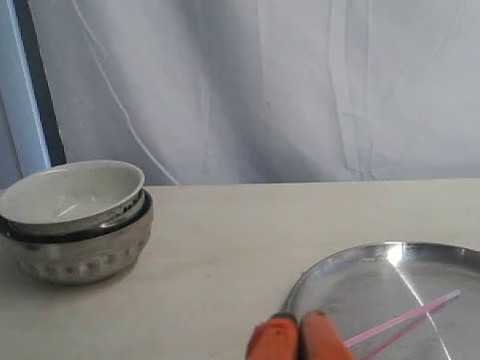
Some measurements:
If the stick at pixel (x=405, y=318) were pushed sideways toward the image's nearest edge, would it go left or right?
right
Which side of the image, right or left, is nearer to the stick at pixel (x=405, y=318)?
right
